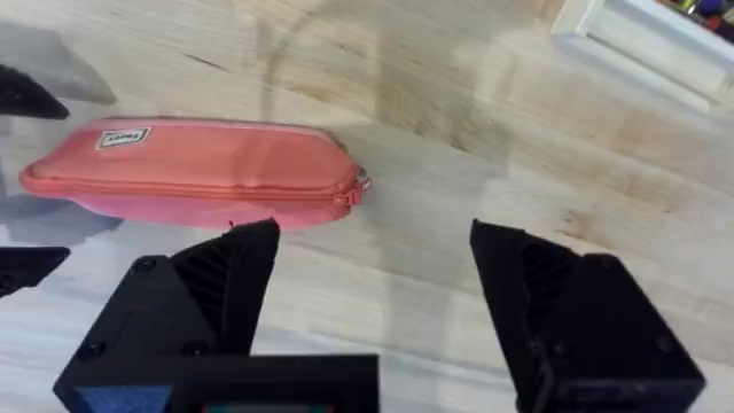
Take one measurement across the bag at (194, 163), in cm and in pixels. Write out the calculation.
Actual size ≈ 8.2 cm
Edges: (192, 224), (196, 120)
Size in the image = √((196 − 192)² + (224 − 120)²) = 104 px
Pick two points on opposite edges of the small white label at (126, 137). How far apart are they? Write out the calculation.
Actual size ≈ 3.2 cm
Edges: (100, 140), (147, 135)
Size in the image = √((147 − 100)² + (140 − 135)²) = 47 px
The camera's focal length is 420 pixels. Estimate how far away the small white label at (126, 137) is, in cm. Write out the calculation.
Distance = focal length × actual size ÷ size in the image = 420 × 3.2 ÷ 47 = 28.6 cm
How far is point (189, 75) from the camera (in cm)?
33.9
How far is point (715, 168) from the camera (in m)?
0.409
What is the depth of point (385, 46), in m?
0.345
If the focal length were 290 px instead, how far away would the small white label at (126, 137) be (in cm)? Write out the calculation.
Distance = focal length × actual size ÷ size in the image = 290 × 3.2 ÷ 47 = 19.7 cm
